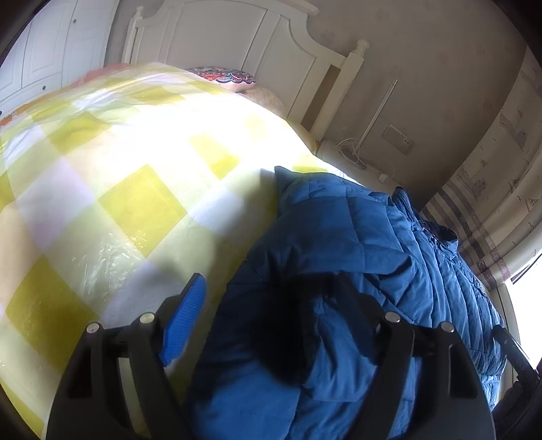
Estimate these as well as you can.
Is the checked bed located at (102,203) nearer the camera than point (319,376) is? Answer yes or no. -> no
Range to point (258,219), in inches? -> 8.1 inches
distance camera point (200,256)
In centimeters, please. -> 15.3 centimeters
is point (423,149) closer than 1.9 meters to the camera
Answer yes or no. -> yes
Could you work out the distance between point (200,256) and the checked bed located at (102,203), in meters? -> 0.088 meters
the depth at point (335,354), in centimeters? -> 9.1 centimeters
